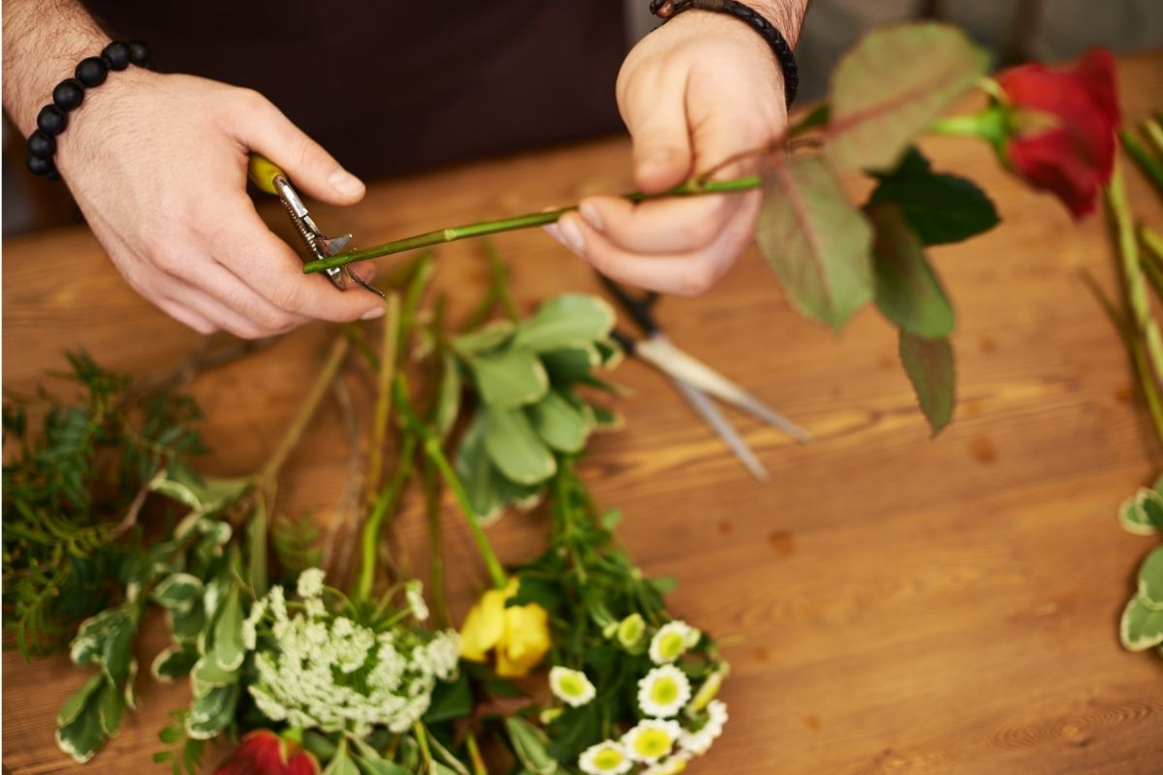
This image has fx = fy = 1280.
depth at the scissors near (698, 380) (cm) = 69.3
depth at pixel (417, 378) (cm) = 71.1
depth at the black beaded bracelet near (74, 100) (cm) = 56.6
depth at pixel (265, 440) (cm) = 68.9
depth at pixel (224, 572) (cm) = 60.0
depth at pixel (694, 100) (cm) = 49.7
